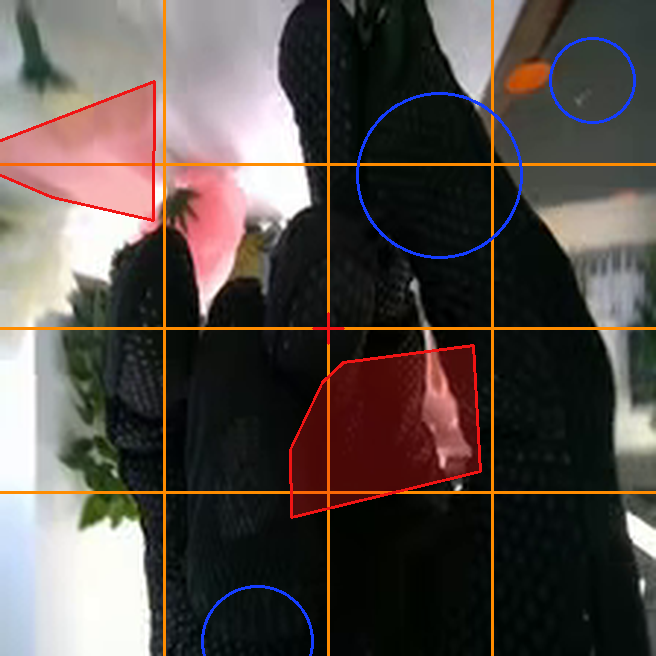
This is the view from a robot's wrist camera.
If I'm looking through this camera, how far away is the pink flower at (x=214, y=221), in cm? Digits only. 14.8
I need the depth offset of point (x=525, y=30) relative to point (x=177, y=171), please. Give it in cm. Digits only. -4.4
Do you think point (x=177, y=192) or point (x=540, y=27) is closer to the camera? point (x=540, y=27)
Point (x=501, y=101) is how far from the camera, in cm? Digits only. 13.4
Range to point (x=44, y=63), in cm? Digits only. 10.5
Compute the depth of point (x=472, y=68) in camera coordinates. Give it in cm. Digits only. 12.1
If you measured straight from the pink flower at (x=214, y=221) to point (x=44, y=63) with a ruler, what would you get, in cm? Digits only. 6.2
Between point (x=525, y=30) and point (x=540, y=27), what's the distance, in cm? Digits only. 0.5
